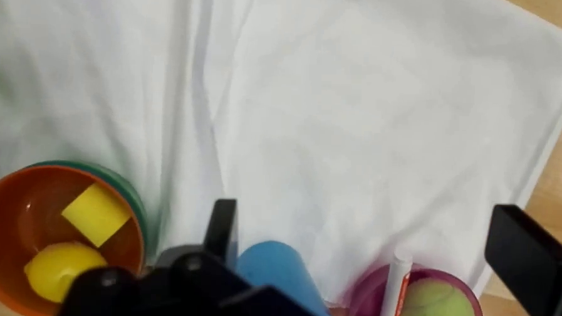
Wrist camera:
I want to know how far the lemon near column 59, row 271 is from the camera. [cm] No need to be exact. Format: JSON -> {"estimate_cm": 32}
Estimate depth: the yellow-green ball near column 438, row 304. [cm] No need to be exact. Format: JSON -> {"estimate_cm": 39}
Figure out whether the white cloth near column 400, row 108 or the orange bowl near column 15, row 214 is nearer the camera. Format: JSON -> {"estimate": "orange bowl"}
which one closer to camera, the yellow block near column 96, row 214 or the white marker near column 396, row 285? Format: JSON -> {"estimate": "yellow block"}
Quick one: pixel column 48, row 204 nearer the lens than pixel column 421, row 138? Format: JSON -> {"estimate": true}
